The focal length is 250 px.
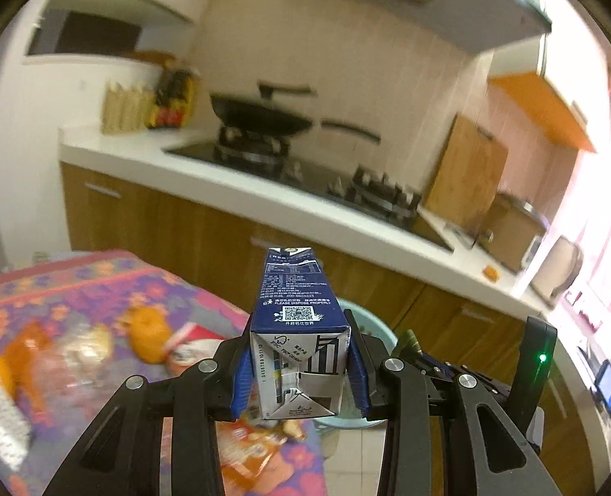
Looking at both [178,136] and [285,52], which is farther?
[285,52]

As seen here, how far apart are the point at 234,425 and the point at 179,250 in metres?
0.419

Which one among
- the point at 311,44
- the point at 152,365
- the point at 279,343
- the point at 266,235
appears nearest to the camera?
the point at 279,343

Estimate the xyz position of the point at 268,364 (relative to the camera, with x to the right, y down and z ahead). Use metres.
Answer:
(-0.015, 0.046, 0.091)

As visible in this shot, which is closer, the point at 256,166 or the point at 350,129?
the point at 256,166

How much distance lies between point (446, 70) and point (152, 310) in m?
1.174

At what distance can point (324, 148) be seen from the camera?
2.998 ft

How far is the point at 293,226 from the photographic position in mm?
435

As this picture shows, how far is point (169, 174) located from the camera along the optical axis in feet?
1.344

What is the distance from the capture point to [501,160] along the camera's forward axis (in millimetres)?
792

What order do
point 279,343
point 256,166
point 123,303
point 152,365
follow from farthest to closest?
point 256,166
point 123,303
point 152,365
point 279,343

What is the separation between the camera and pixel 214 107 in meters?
0.566

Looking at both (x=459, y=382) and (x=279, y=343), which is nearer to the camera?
(x=459, y=382)

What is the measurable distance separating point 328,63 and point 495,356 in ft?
3.886

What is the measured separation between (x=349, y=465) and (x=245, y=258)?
31.97 inches

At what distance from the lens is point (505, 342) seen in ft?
1.793

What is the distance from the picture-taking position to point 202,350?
20.8 cm

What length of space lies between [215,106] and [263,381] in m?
0.671

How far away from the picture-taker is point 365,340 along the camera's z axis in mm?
93

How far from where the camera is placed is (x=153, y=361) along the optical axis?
0.664 feet

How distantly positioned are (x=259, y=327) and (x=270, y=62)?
3.342 feet

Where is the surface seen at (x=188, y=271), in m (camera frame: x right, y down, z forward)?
(-0.268, 0.051, 0.527)

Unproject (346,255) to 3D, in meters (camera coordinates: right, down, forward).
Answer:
(0.076, 0.014, 0.467)
